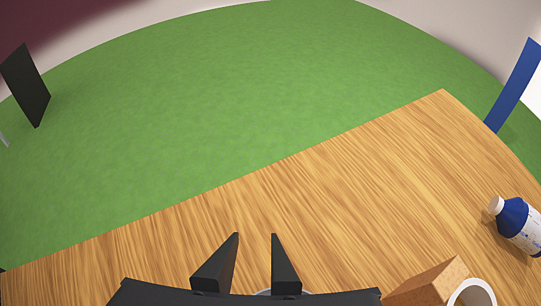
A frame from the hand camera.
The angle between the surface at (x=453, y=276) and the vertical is 90 degrees.
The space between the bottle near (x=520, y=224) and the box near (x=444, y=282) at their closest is 183 mm.
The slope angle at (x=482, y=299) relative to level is 90 degrees.
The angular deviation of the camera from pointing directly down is 40 degrees.
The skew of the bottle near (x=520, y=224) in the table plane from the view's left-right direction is 38 degrees.
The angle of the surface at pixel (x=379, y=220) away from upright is 90 degrees.
